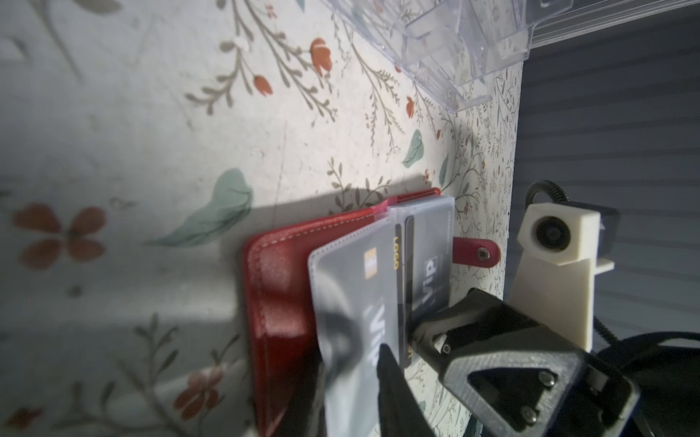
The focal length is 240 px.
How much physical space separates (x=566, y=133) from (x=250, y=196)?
75.4 centimetres

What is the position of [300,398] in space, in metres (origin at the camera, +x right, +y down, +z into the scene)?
(-0.014, 0.047, 0.069)

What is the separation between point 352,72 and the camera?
107 mm

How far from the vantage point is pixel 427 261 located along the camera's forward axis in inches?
5.53

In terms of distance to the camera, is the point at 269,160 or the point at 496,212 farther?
the point at 496,212

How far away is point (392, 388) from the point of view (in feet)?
0.234

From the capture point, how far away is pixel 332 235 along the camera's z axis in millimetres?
92

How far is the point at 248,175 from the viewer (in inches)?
2.91

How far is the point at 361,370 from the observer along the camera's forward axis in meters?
0.101

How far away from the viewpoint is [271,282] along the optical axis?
0.076 m

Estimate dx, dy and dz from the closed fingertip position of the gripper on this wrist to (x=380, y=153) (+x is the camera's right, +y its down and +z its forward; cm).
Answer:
(1.6, -8.2, 3.5)

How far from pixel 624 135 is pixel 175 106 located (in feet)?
2.563

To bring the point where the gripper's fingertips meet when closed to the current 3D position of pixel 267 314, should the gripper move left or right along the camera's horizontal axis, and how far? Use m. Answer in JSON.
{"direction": "left", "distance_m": 0.026}

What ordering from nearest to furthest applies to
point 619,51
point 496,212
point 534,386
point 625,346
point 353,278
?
point 353,278 → point 534,386 → point 625,346 → point 496,212 → point 619,51

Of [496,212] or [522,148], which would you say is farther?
[522,148]

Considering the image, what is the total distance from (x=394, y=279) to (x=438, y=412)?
221 mm

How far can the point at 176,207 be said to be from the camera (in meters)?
0.060

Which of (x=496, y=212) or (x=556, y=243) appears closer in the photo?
(x=556, y=243)

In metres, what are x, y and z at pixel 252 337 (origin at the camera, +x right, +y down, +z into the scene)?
(-0.030, 0.034, 0.075)

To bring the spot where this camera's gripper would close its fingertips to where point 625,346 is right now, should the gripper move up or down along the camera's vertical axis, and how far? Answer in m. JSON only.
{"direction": "down", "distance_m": 0.031}

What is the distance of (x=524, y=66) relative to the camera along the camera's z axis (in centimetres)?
62.6

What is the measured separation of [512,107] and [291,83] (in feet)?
1.843

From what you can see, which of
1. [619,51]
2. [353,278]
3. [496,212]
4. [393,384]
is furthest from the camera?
[619,51]

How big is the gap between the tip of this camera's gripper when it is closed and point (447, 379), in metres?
0.059

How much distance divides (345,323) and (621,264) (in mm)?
719

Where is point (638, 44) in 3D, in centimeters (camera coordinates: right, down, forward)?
(59.1, -33.4, 50.1)
